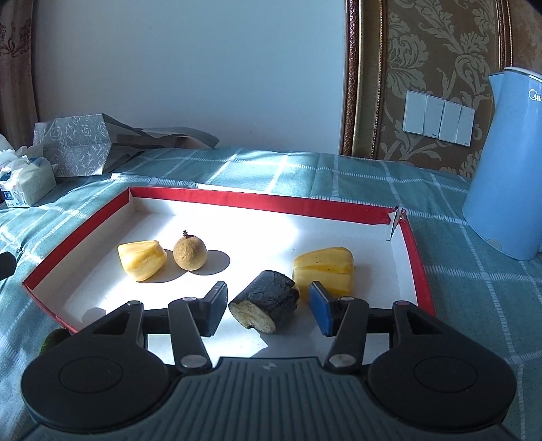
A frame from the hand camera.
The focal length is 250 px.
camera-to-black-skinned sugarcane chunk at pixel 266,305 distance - 14.5 centimeters
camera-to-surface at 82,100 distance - 65.1 centimeters
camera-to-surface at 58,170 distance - 39.8 centimeters
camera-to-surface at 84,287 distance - 18.6 centimeters
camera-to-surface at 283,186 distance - 34.8 centimeters
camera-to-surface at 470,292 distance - 17.7 centimeters
